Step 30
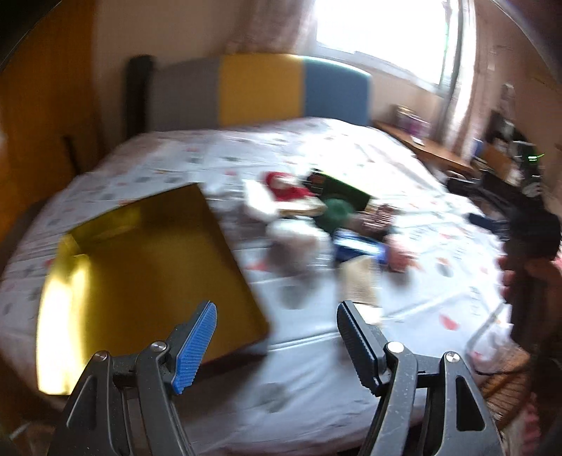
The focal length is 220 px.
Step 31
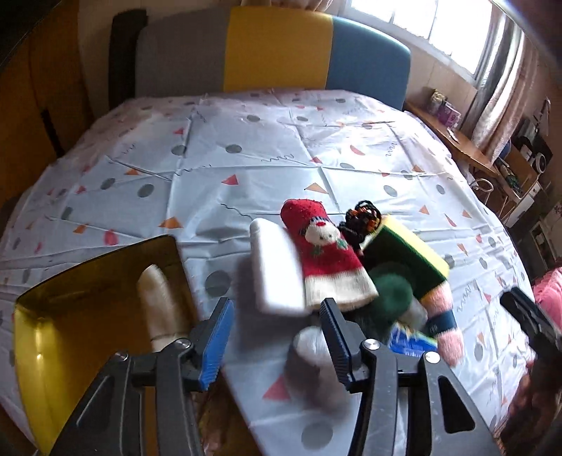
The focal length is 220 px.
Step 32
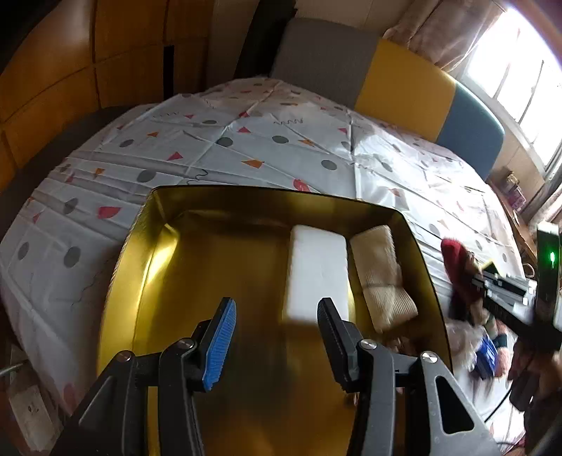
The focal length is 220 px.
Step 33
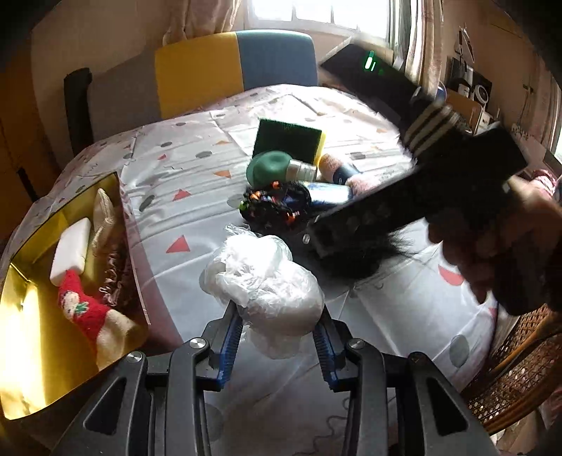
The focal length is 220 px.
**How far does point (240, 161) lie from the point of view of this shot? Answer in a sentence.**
I'd say 12.8 in.

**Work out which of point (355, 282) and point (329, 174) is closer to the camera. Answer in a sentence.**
It looks like point (355, 282) is nearer.

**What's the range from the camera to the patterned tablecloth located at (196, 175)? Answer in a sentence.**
It's 11.8 in away.

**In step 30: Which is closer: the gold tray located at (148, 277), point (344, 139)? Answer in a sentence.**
The gold tray located at (148, 277) is the nearer one.

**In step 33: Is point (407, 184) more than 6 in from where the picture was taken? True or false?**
false

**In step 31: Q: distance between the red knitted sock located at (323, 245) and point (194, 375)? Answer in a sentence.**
I'd say 6.7 in.

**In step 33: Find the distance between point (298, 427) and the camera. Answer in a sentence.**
It's 3.9 in away.

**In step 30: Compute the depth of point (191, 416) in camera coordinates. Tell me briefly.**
Estimated at 5.6 in.

